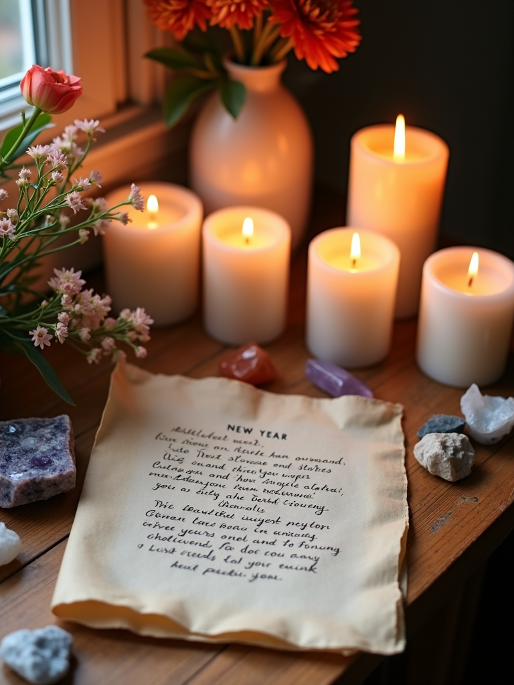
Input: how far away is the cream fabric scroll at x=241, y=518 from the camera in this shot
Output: 83.5 cm
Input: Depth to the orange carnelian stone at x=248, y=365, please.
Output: 94.7 cm
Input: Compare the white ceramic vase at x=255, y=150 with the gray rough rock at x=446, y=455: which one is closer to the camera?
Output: the gray rough rock
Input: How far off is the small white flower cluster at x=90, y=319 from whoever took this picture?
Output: 88.5 cm
